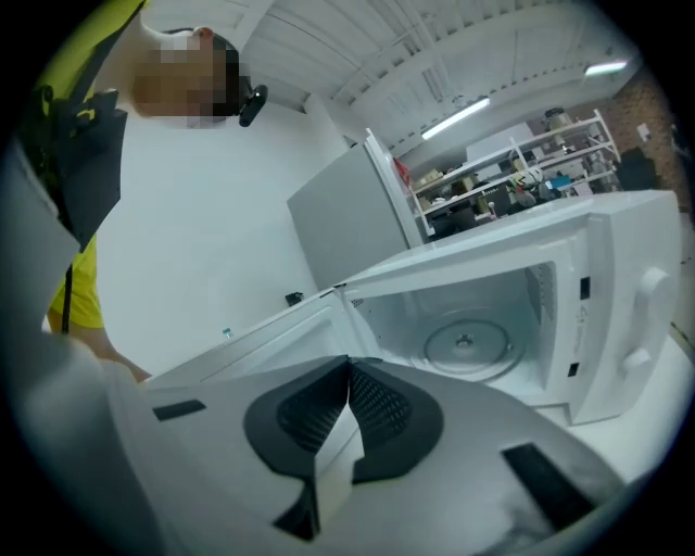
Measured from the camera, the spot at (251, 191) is 80.2 centimeters away.
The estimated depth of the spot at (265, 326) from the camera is 18.0 centimeters.
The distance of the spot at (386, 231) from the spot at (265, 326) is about 53.7 centimeters.
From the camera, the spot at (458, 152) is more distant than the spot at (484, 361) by 236.6 centimeters.
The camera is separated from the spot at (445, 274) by 16.6 centimeters.
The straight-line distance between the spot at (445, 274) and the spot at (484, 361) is 21.0 centimeters.
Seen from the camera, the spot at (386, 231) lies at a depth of 60.2 centimeters.
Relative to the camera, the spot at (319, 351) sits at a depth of 23.8 centimeters.
